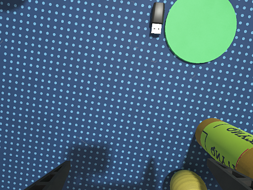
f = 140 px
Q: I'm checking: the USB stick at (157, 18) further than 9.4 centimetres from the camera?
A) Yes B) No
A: A
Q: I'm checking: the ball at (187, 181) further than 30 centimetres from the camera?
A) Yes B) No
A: B
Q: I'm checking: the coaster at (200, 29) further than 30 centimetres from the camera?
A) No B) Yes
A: A
